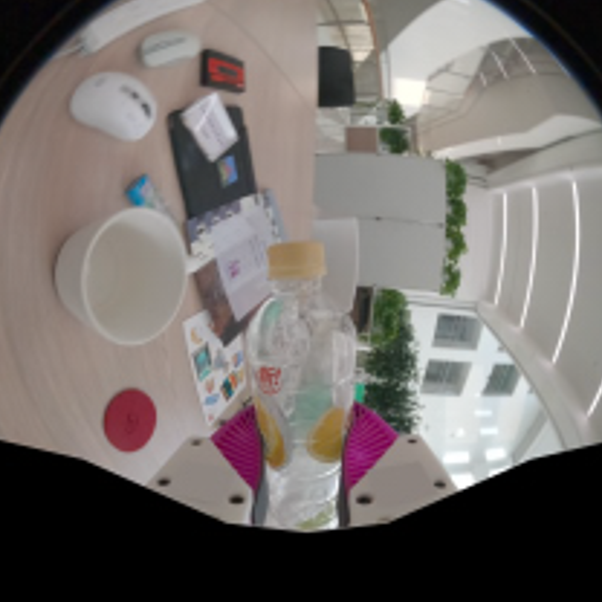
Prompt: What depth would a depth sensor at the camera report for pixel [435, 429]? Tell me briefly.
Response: Estimated at 4.29 m.

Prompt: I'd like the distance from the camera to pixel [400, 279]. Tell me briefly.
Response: Somewhere near 2.77 m.

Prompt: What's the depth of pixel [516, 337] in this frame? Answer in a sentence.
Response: I'd say 4.77 m.

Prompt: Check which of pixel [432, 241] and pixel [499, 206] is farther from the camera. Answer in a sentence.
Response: The more distant is pixel [499, 206].

